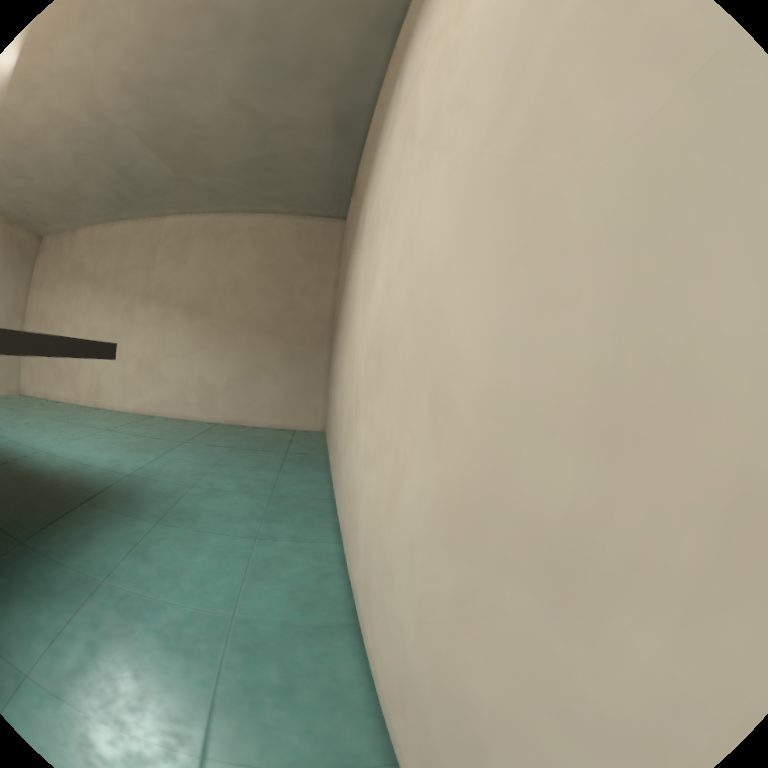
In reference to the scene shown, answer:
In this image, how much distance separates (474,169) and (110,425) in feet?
11.187

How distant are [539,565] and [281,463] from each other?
2.130m

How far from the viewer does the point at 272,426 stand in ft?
10.717

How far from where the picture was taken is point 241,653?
0.465 metres

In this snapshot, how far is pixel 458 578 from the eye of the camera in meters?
0.225

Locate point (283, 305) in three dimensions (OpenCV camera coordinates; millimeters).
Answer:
(-1133, -885, 3236)

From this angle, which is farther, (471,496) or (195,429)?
(195,429)

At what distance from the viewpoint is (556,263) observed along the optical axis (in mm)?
149

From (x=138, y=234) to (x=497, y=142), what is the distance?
4525 millimetres

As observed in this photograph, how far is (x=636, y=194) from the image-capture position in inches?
3.38

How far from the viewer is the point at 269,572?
0.832 metres

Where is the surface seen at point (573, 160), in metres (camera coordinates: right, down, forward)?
(0.111, -0.131, 0.121)

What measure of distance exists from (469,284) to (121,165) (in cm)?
359.6

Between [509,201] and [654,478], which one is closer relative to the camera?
[654,478]

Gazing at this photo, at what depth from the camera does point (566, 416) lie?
140 mm

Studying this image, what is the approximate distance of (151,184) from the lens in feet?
6.845

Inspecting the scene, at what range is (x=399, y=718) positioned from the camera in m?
0.279

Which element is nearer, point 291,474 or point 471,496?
point 471,496

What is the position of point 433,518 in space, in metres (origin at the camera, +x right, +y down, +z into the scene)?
(0.052, 0.141, 0.296)

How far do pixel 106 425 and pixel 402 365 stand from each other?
3218 mm

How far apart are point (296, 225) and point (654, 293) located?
381.6 centimetres

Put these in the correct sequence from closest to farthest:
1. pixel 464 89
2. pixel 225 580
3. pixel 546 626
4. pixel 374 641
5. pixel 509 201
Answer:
pixel 546 626
pixel 509 201
pixel 464 89
pixel 374 641
pixel 225 580

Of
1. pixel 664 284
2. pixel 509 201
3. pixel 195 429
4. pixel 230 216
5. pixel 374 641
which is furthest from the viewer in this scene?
pixel 230 216
